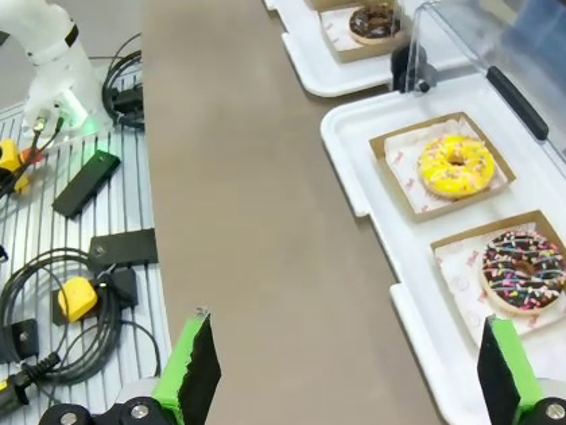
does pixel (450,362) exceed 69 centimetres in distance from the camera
No.

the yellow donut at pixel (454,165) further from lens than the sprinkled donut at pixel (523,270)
Yes.

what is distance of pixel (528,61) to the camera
The estimated depth of pixel (528,61) from the camera is 43.4 centimetres.

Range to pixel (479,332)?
Pixel (479,332) is at a depth of 46.7 centimetres.

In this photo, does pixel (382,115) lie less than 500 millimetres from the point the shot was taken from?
No.

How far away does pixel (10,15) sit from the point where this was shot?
The z-distance from the camera to pixel (10,15) is 71.7 centimetres.

